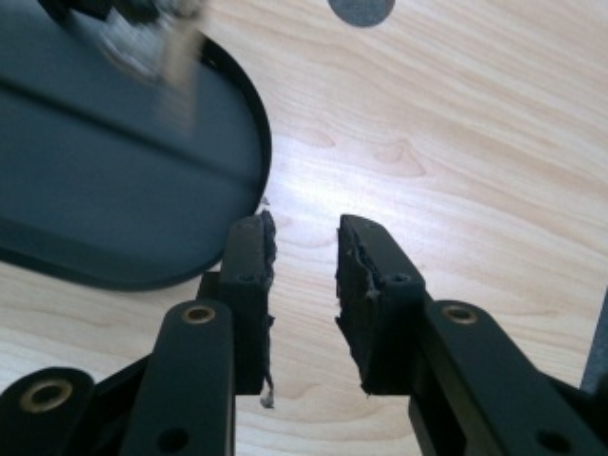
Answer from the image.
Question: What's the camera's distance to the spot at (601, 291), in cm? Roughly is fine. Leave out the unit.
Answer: 33

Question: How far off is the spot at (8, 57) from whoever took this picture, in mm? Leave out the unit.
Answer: 221

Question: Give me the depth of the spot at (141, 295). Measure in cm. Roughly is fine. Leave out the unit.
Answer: 24

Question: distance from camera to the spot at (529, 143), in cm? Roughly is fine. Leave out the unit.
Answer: 31

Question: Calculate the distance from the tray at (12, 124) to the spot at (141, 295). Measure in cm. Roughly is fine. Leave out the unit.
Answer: 12

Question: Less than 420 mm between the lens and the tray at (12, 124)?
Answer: yes

